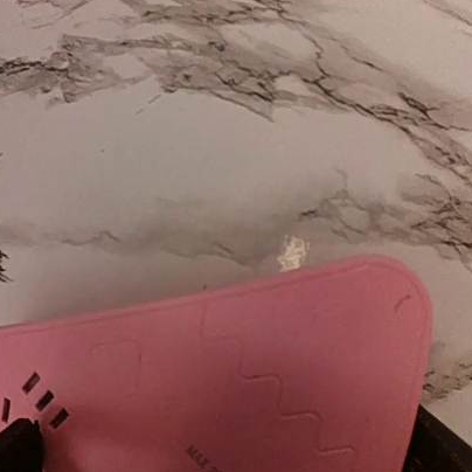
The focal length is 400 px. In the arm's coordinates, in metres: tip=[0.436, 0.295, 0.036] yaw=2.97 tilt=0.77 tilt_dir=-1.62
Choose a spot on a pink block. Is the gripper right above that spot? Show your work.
Pink block: pixel (216, 396)
Where the gripper would land: (211, 445)
Error right in the image ≈ 0.004 m
Error up in the image ≈ 0.014 m
Image right, in the arm's axes = (cos(yaw), sin(yaw)) = (cos(2.97), sin(2.97)) = (-0.985, 0.171)
Image up, in the arm's axes = (-sin(yaw), cos(yaw)) = (-0.171, -0.985)
Move = error right × image right + error up × image up = 0.004 × (-0.985, 0.171) + 0.014 × (-0.171, -0.985) = (-0.006, -0.013) m
Target = tip + move = (0.436, 0.295) + (-0.006, -0.013) = (0.430, 0.282) m
Distance to move = √((-0.006)² + (-0.013)²) = 0.014 m
Lined up (within 0.02 m)? 0.014 < 0.02, so yes
